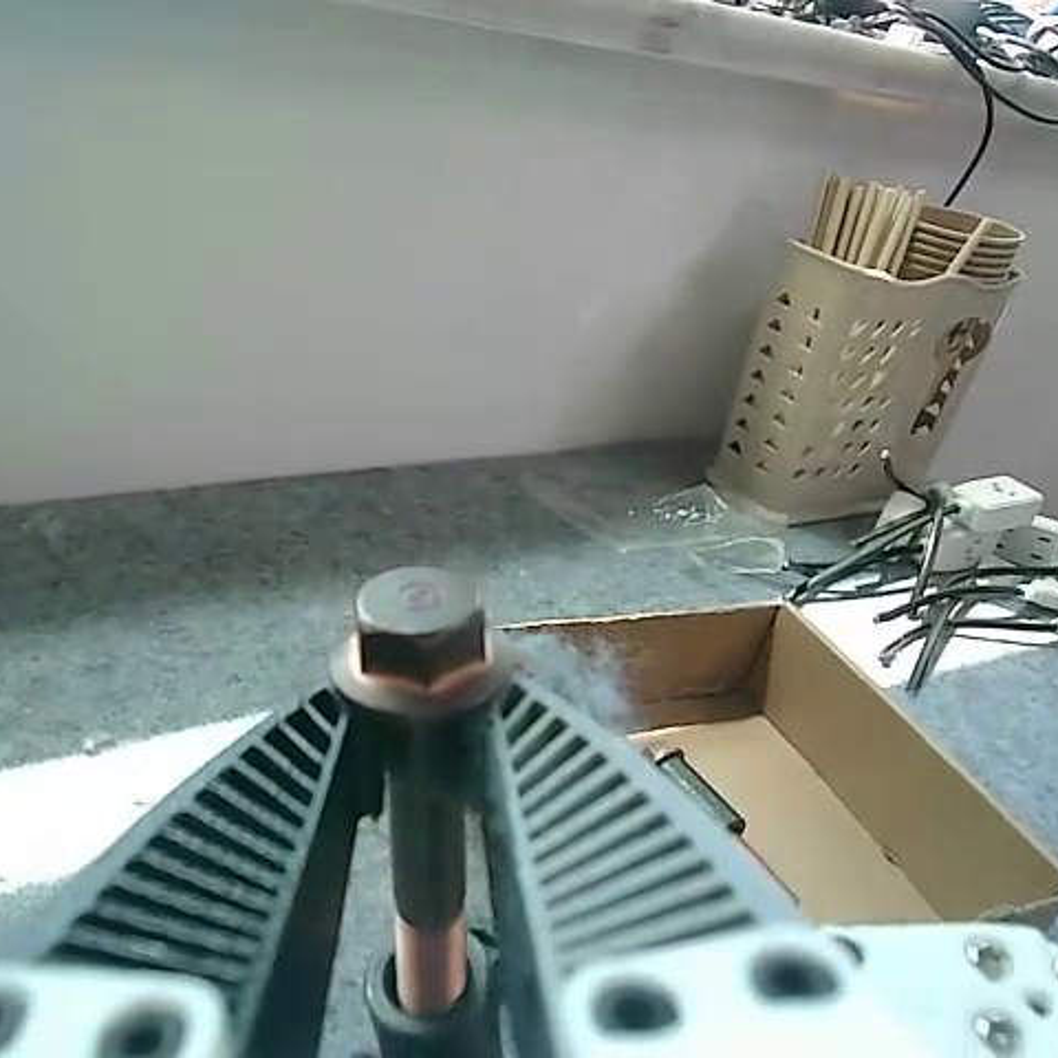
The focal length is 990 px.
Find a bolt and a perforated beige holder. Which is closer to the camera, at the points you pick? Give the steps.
Bolt: at (422, 627), depth ≈ 11.2 cm
Perforated beige holder: at (862, 358), depth ≈ 57.3 cm
Comparison: 11.2 < 57.3
Closer to the camera: bolt
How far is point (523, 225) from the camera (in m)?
0.54
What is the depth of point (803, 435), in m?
0.59
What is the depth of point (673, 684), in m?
0.43
